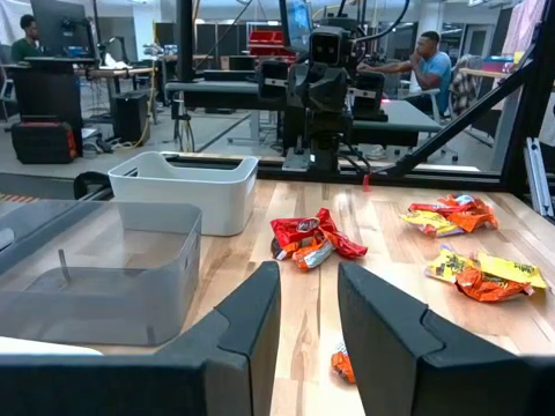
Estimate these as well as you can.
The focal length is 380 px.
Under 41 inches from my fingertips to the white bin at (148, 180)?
Yes
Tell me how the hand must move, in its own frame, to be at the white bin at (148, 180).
7.0 inches left, 2.9 inches down and 14.8 inches forward
